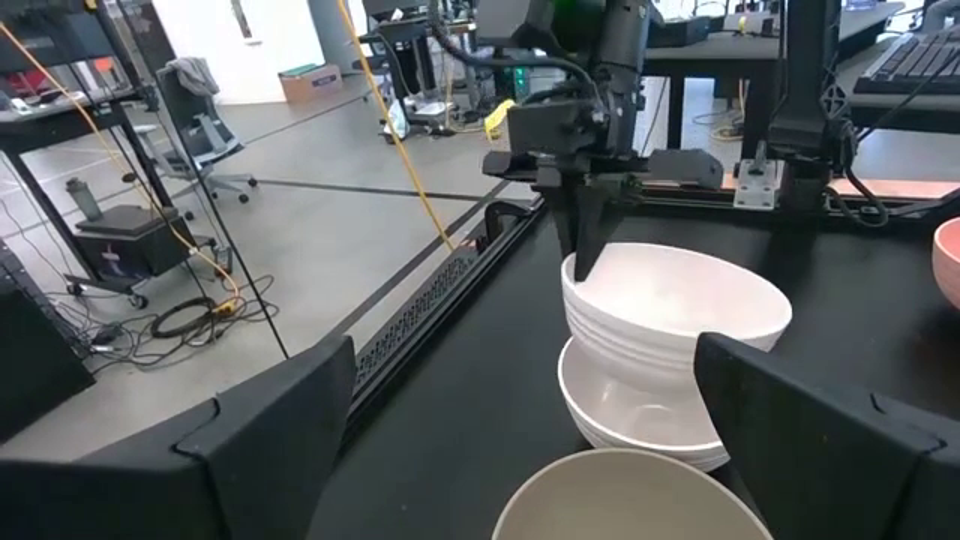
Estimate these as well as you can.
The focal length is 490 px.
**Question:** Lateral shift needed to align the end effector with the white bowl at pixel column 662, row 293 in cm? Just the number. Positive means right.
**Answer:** +13.5

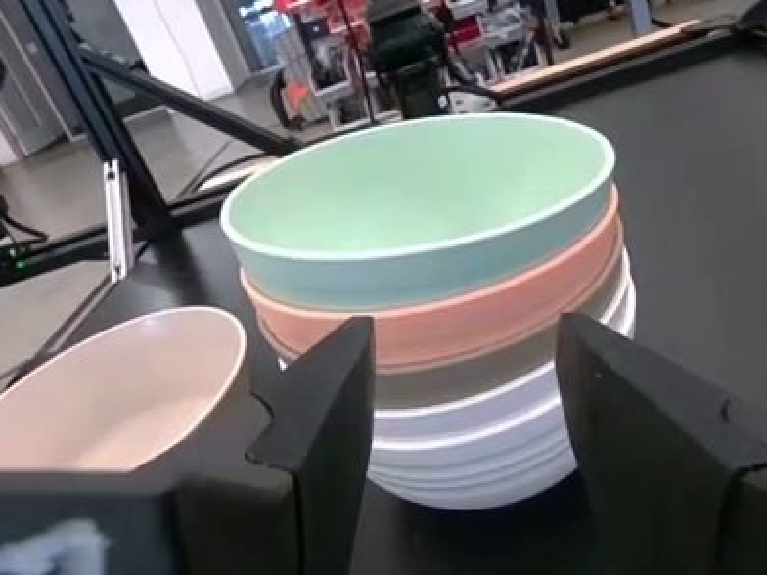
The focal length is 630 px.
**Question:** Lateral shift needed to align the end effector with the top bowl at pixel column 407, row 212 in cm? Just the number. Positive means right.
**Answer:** -0.9

